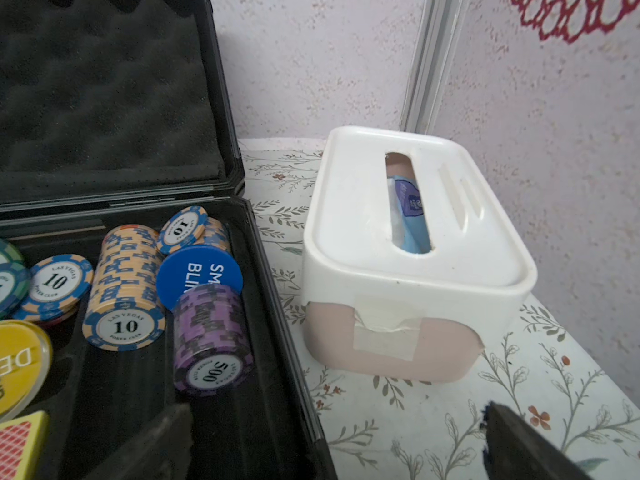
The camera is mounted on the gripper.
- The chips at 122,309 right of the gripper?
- No
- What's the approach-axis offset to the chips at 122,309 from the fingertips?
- Around 76 mm
